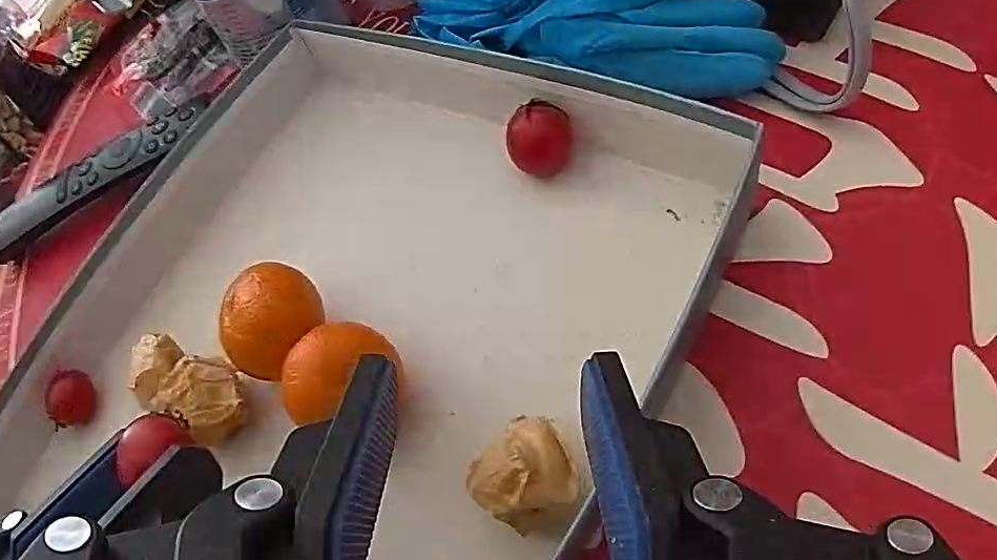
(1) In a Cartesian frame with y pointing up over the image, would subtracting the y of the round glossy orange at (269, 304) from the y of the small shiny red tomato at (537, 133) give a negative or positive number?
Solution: positive
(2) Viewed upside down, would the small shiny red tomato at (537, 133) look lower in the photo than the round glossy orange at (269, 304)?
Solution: yes
